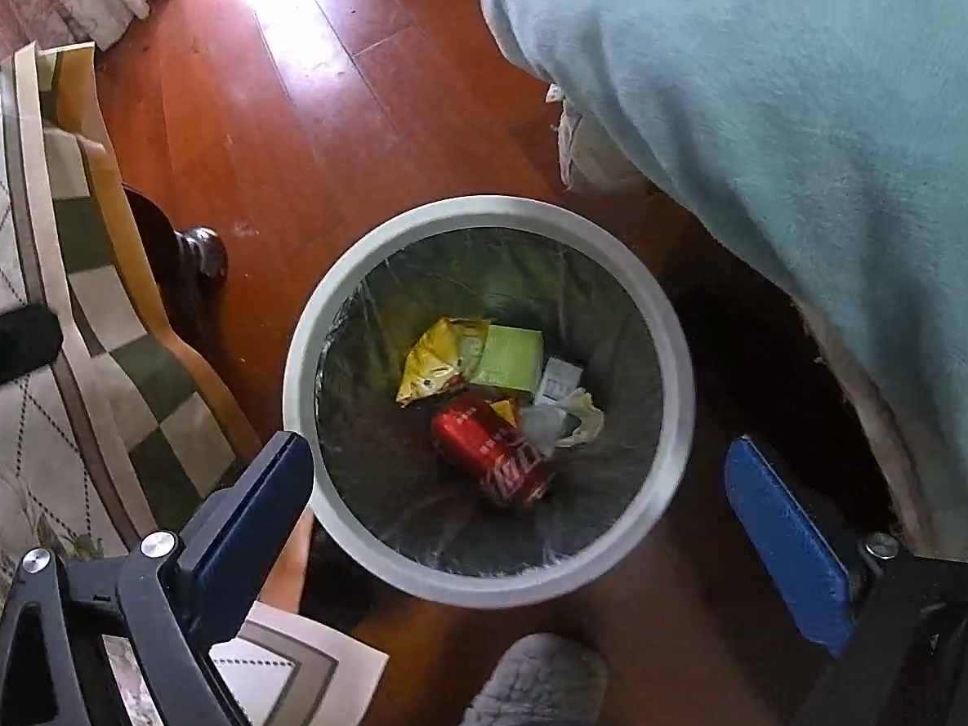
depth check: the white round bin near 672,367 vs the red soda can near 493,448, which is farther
The red soda can
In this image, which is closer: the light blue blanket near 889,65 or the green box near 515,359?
The light blue blanket
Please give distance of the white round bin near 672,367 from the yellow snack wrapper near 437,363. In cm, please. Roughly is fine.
20 cm
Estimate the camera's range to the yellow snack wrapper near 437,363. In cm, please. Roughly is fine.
40 cm
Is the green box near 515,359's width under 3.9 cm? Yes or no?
No
